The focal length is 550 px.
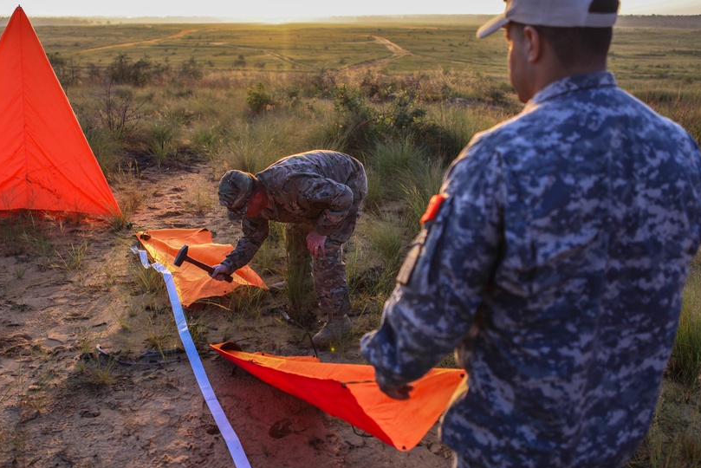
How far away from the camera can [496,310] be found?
1248mm

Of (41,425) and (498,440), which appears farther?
(41,425)

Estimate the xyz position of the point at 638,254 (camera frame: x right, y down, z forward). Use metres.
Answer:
(0.61, 0.04, 1.21)

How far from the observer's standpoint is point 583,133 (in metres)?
1.14

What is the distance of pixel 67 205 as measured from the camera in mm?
5263

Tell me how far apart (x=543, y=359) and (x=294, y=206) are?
2459 mm

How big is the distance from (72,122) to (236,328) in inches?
121

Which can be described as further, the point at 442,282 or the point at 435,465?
the point at 435,465

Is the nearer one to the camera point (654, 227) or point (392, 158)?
point (654, 227)

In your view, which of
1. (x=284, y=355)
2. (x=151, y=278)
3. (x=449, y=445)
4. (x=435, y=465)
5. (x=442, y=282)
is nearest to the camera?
(x=442, y=282)

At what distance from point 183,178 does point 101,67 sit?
19398 mm

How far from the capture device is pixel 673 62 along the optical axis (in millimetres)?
35572

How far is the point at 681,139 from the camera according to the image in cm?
126

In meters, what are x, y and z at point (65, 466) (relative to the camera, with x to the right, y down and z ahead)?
(-1.33, 1.09, 2.49)

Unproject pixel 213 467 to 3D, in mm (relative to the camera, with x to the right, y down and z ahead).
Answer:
(-647, 1103, 2551)

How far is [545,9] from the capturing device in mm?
1213

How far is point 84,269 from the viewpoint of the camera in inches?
176

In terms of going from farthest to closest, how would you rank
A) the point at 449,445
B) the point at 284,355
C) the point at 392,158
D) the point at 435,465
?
the point at 392,158 > the point at 284,355 > the point at 435,465 > the point at 449,445

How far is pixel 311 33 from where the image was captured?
76.5 m

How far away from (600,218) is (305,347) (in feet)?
8.84

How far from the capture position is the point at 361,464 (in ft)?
8.67

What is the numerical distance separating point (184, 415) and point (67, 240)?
2.90 metres

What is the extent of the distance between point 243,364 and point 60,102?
150 inches
